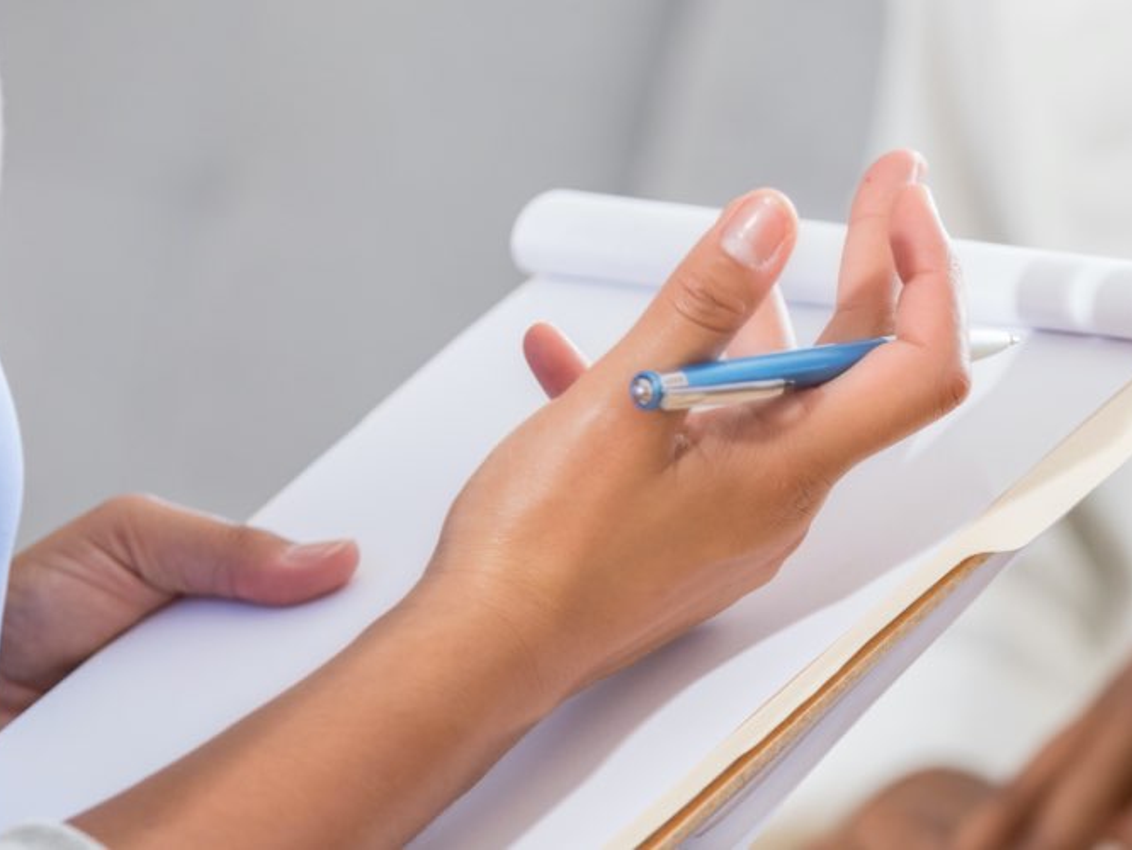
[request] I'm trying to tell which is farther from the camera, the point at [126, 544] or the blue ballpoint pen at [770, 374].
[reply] The point at [126, 544] is deeper.
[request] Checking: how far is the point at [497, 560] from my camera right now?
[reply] 88.1 centimeters or so.
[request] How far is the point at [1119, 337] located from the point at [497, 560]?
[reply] Just about 19.8 centimeters.
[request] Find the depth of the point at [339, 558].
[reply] Somewhere near 100.2 centimeters.
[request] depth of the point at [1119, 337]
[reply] Depth: 96.7 centimeters.
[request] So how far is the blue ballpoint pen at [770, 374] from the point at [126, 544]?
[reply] The distance is about 27.5 centimeters.
